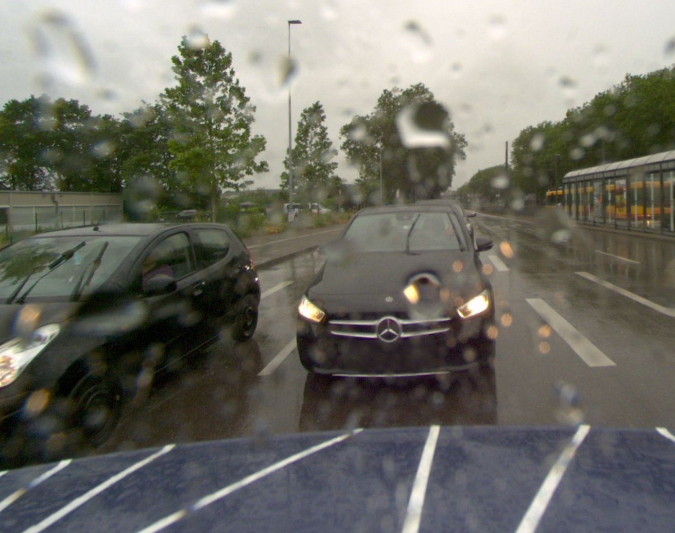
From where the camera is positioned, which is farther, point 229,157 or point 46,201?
point 46,201

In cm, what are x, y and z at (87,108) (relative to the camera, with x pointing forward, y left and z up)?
(6943, 3398, 2269)

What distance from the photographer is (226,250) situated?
18.3 ft

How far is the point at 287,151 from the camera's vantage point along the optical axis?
3087 centimetres

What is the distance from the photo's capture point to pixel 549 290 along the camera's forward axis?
7.57 metres

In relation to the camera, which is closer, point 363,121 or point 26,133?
point 363,121

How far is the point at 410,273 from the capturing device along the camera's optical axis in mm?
4233

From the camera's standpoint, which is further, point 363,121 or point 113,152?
point 113,152

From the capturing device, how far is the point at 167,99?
19.5 m

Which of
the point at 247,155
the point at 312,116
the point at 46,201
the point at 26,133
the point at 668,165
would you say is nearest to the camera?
the point at 668,165

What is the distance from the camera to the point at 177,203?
6476 centimetres

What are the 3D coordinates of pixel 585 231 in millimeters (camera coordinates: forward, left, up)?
(19531, -12129, 1570)

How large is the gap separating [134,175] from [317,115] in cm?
3586

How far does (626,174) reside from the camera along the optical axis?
1651 cm

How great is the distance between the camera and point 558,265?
33.6 ft

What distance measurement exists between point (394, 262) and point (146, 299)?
2.88 meters

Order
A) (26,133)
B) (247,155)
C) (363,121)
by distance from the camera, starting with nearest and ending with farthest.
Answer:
(247,155)
(363,121)
(26,133)

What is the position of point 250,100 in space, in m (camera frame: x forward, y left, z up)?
(19.53, 3.56, 7.16)

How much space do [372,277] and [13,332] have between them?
2.51 metres

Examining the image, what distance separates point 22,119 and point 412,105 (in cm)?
5383

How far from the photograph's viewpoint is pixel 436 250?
5546 mm

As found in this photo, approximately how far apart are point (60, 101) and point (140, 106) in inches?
414

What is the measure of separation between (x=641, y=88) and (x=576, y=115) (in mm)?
9962
